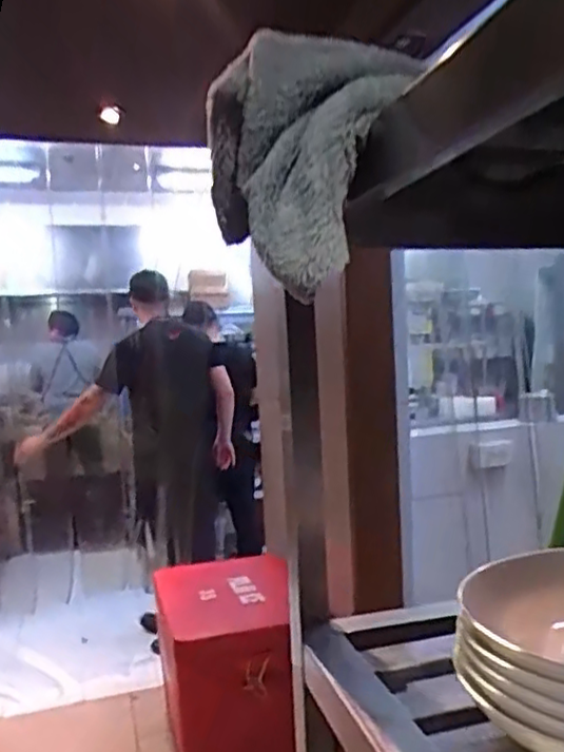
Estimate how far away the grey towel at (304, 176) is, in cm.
43.0
